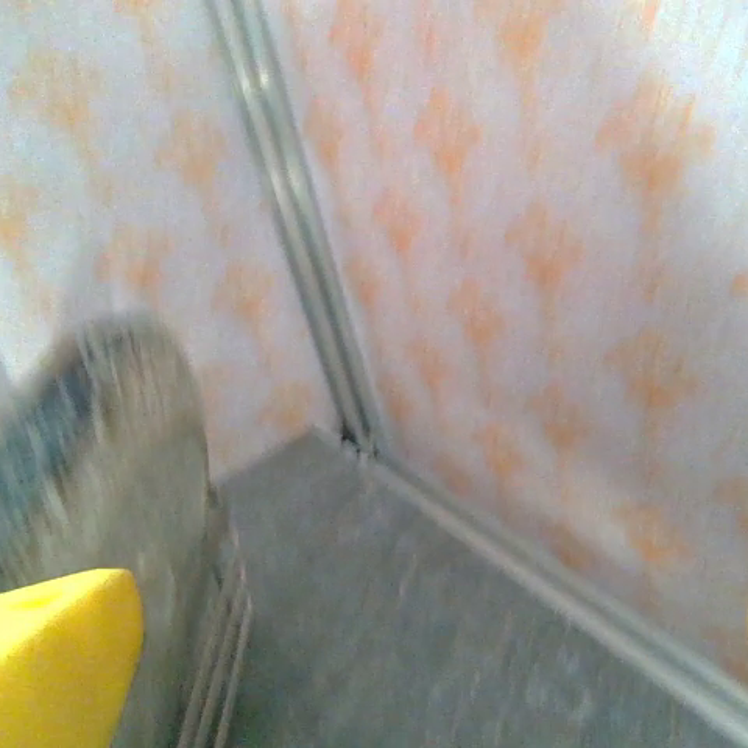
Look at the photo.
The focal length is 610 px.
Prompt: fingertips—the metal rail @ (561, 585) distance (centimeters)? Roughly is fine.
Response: Roughly 39 centimeters

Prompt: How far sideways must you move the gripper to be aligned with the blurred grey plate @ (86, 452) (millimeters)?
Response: Left by 110 millimeters

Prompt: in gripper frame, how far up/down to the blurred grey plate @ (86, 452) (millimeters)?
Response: Down by 32 millimeters

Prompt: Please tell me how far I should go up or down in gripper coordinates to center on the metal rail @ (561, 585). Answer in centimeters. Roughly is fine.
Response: Down by 27 centimeters

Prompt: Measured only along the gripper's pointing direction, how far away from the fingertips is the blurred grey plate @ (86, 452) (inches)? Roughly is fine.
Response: Roughly 3 inches

